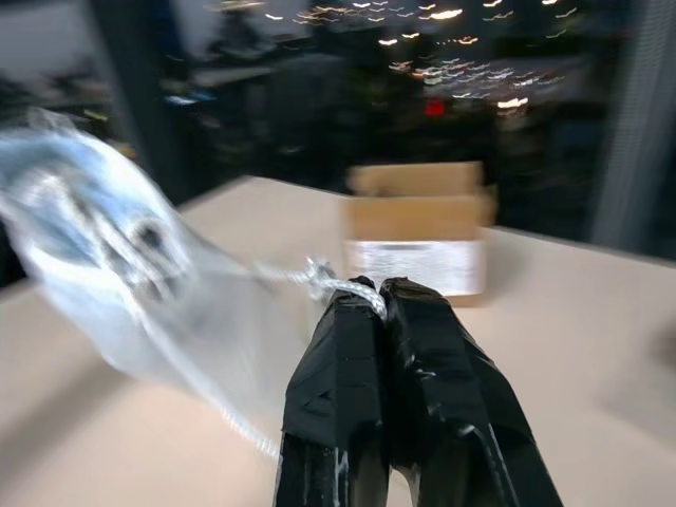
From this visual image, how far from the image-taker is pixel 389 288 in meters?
0.085

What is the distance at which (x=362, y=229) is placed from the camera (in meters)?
0.425

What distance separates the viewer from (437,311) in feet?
0.249

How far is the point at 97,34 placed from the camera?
0.920 meters

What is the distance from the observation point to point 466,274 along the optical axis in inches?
16.77

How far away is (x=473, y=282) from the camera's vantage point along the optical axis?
1.410ft

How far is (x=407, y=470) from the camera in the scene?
65 mm

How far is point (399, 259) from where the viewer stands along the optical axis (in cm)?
43.1

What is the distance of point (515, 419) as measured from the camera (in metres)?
0.060
